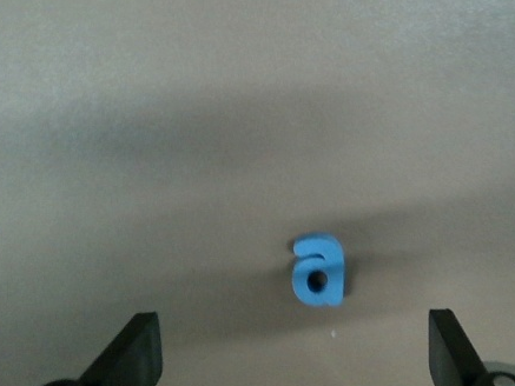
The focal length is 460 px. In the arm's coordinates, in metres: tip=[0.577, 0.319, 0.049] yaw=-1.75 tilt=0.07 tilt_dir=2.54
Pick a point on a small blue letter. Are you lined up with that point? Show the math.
Small blue letter: at (318, 270)
Going straight down, the gripper lands at: (303, 264)
Error right in the picture: about 0.007 m
Error up in the picture: about -0.003 m
Picture right, in the arm's axes = (cos(yaw), sin(yaw)) = (cos(-1.75), sin(-1.75)) = (-0.178, -0.984)
Picture up, in the arm's axes = (-sin(yaw), cos(yaw)) = (0.984, -0.178)
Move = error right * picture right + error up * picture up = 0.007 * (-0.178, -0.984) + (-0.003) * (0.984, -0.178) = (-0.004, -0.006) m
Target = tip + move = (0.577, 0.319) + (-0.004, -0.006) = (0.573, 0.313) m
Length of the move = sqrt((-0.004)^2 + (-0.006)^2) = 0.007 m
Lined up (within 0.02 m)? 0.007 < 0.02, so yes
